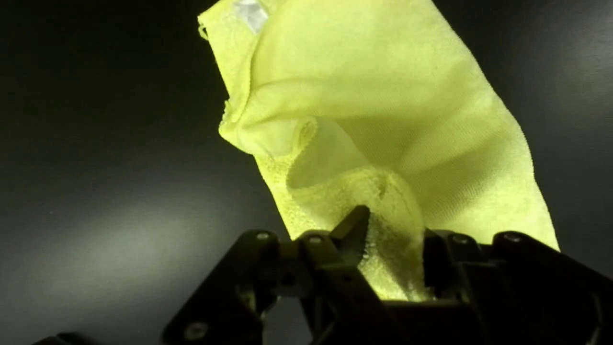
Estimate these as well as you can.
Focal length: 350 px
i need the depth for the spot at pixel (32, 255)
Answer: 32.9cm, roughly.
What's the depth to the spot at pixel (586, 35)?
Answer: Around 23.5cm.
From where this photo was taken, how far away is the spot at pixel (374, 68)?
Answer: 25.4cm.
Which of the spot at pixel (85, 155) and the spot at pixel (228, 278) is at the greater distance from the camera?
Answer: The spot at pixel (85, 155) is more distant.
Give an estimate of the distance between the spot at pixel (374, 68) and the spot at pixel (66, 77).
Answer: ~25.4cm
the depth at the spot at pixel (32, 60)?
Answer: Roughly 29.5cm from the viewpoint.
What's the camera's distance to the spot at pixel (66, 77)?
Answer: About 29.6cm from the camera.
